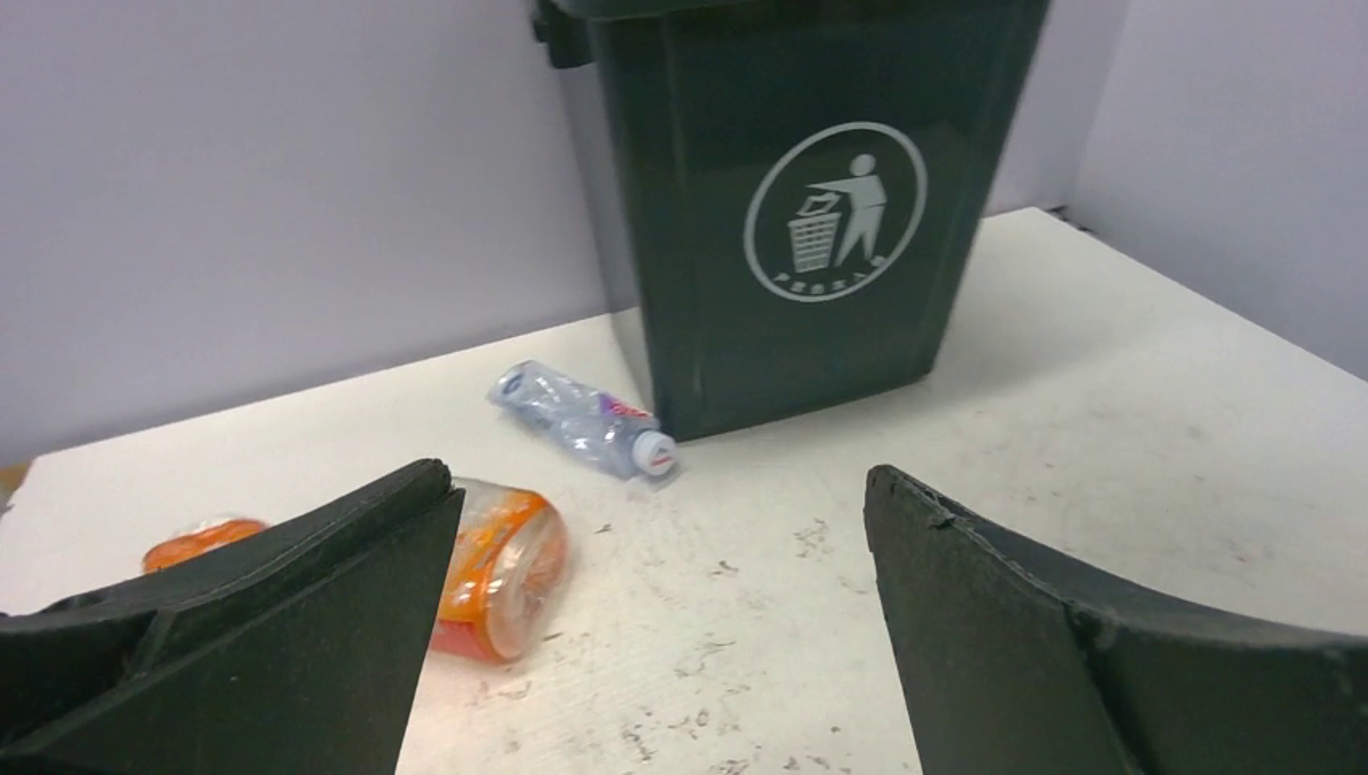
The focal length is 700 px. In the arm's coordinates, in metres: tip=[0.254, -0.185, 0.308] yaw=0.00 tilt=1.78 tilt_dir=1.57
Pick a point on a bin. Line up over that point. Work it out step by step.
Bin: at (791, 121)
Going straight down, the gripper lands: below the picture
Gap right in the picture ≈ 0.064 m
Gap up in the picture ≈ 0.316 m
Picture right, in the arm's axes = (cos(yaw), sin(yaw)) = (cos(0.00), sin(0.00)) = (1.000, 0.000)
Picture up, in the arm's axes = (-sin(yaw), cos(yaw)) = (0.000, 1.000)
Move = gap right × picture right + gap up × picture up = 0.064 × (1.000, 0.000) + 0.316 × (0.000, 1.000) = (0.064, 0.316) m
New position = tip + move = (0.254, -0.185) + (0.064, 0.316) = (0.318, 0.131) m
Length of the move = √(0.064² + 0.316²) = 0.322 m
Already lined up (within 0.02 m)? 0.322 ≥ 0.02, so no
